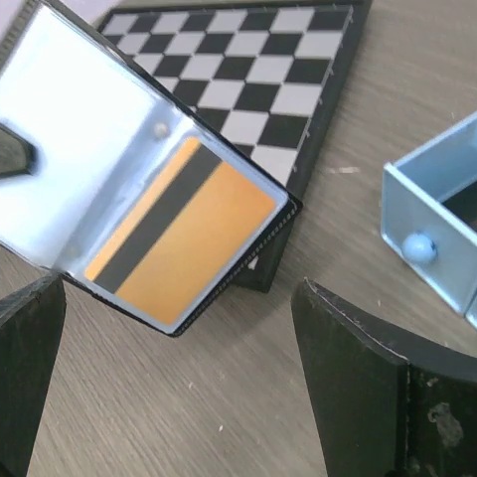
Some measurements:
Sorting the image centre and the open card holder located at column 62, row 139 by x descending, which comes first, the centre or the object? Return JSON. Answer: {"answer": "the centre"}
To push the open card holder located at column 62, row 139 aside, should the gripper travel along the right or left part of the frame? Return JSON. Answer: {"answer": "left"}
